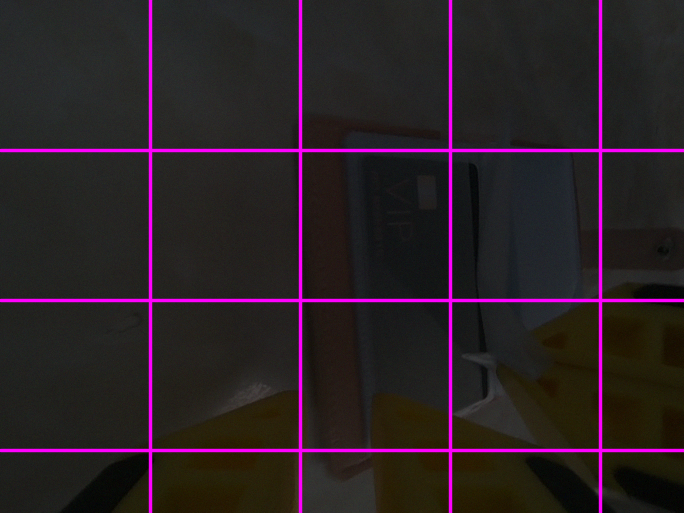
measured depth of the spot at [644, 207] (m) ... 0.278
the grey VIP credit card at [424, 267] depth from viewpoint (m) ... 0.137
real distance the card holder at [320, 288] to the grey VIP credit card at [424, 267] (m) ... 0.036
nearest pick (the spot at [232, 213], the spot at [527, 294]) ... spot at [232, 213]
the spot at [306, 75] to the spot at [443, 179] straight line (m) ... 0.056
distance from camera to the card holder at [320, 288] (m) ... 0.122
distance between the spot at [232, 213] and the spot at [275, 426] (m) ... 0.054
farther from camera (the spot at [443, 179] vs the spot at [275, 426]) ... spot at [443, 179]
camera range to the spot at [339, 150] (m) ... 0.124
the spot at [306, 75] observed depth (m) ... 0.117
